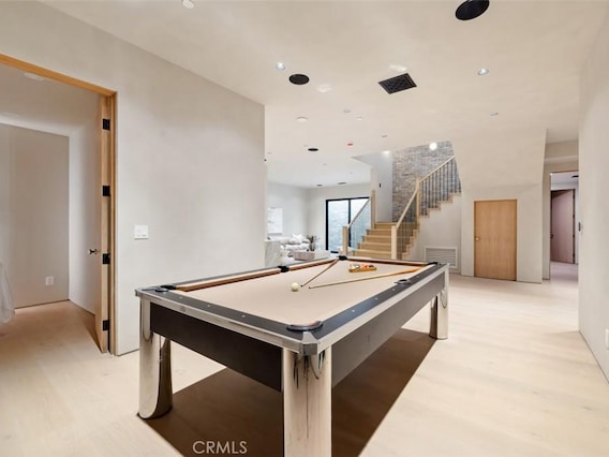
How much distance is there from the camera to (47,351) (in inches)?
107

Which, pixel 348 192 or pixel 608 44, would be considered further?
pixel 348 192

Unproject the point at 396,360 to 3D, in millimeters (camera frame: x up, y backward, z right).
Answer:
(-1121, -2438, 782)

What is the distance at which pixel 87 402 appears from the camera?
1.93 meters

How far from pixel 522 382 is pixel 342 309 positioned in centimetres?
174

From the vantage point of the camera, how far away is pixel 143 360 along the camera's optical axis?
172 centimetres

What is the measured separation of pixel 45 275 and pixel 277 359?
4723 mm

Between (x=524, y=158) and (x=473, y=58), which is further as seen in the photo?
(x=524, y=158)

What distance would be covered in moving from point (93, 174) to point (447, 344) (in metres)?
4.55

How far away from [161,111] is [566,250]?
11.6 metres

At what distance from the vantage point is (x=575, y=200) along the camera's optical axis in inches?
340

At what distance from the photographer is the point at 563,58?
8.74 feet

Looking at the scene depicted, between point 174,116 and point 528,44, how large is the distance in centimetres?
333

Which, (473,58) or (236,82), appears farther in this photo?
(236,82)

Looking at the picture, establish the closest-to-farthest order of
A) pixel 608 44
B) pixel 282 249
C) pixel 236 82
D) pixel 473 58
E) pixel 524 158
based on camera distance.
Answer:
1. pixel 608 44
2. pixel 473 58
3. pixel 236 82
4. pixel 524 158
5. pixel 282 249

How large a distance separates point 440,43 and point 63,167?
5.08m

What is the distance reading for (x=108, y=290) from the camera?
2.67 metres

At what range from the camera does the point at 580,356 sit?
2.44m

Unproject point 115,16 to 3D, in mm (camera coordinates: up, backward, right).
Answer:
(1634, -2330, -1452)

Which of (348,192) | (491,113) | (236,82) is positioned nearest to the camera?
(236,82)

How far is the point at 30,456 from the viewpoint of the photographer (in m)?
1.51

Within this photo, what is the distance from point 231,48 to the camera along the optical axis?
2689 millimetres

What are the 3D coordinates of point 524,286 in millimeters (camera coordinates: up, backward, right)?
(-1106, -5327, 4182)
